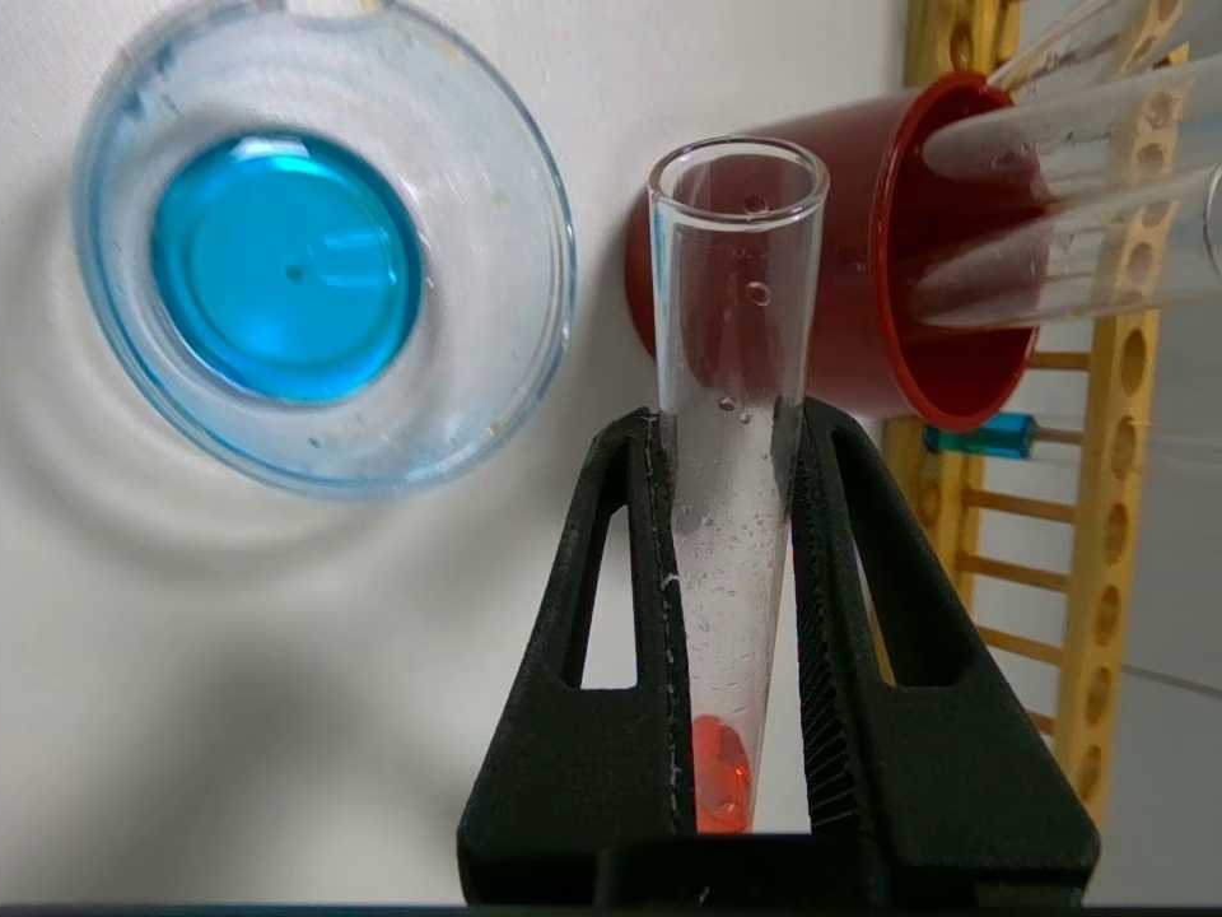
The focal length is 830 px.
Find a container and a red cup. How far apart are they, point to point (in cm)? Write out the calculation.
Container: pixel (322, 241), depth ≈ 17.8 cm
Red cup: pixel (858, 307), depth ≈ 17.5 cm
Difference in the image plane ≈ 11.5 cm
Depth difference = 17.8 - 17.5 = 0.3 cm
Distance = √(difference in the image plane² + depth difference²) = √(11.5² + 0.3²) = 11.5 cm
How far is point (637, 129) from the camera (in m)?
0.235
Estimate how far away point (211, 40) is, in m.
0.160
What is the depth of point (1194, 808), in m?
0.453
